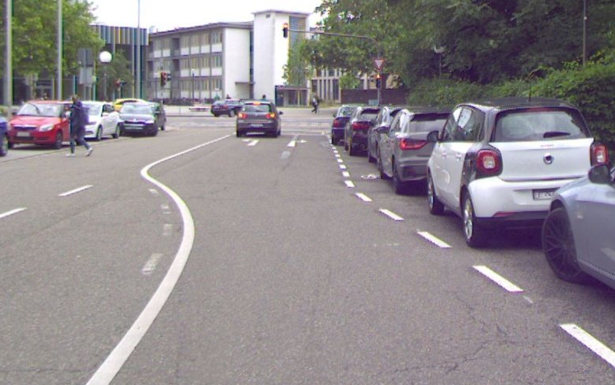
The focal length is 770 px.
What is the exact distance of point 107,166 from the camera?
17.7 metres

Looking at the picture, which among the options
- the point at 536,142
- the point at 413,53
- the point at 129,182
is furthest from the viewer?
the point at 413,53

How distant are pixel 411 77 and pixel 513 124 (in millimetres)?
25317

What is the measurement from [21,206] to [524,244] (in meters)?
7.19

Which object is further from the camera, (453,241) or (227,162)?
(227,162)

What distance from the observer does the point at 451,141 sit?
8.99 metres

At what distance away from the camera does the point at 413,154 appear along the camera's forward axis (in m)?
12.6

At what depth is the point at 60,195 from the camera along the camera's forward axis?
41.3 feet

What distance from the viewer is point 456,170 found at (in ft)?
28.5

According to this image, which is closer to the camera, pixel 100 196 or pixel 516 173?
pixel 516 173

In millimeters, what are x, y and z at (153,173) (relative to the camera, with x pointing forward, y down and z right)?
(15853, -392, -3007)

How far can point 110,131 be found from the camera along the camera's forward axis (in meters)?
33.1

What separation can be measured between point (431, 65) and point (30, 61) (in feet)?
75.9

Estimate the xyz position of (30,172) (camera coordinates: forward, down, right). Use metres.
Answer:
(16.70, -0.44, -5.63)

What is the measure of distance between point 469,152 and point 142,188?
6.68 meters

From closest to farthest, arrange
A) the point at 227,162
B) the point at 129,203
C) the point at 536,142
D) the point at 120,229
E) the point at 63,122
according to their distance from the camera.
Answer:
the point at 536,142
the point at 120,229
the point at 129,203
the point at 227,162
the point at 63,122

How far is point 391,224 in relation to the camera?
9491 mm

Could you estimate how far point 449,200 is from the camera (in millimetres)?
9189

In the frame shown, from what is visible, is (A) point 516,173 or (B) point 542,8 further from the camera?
(B) point 542,8

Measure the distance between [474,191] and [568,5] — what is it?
14.8m

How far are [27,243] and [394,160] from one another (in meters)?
6.10

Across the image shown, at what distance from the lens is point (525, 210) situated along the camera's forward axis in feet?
25.8

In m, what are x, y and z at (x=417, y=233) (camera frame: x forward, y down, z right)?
(8.93, 0.45, 1.28)
